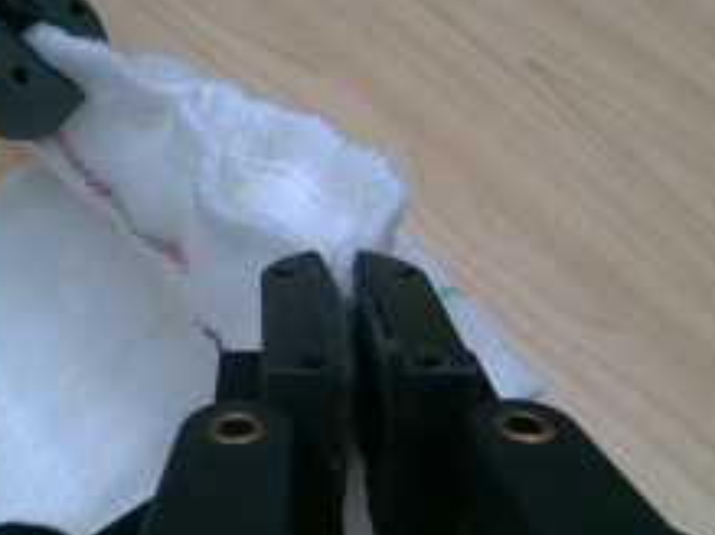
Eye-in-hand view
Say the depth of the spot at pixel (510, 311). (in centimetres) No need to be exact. About 19 centimetres.
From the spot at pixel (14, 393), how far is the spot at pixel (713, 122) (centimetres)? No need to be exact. About 23 centimetres.
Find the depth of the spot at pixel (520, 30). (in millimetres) About 258 millimetres.
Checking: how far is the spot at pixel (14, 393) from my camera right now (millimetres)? About 152 millimetres.
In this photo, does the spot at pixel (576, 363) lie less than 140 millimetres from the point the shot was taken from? No.
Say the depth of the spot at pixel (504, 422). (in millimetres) About 71 millimetres.
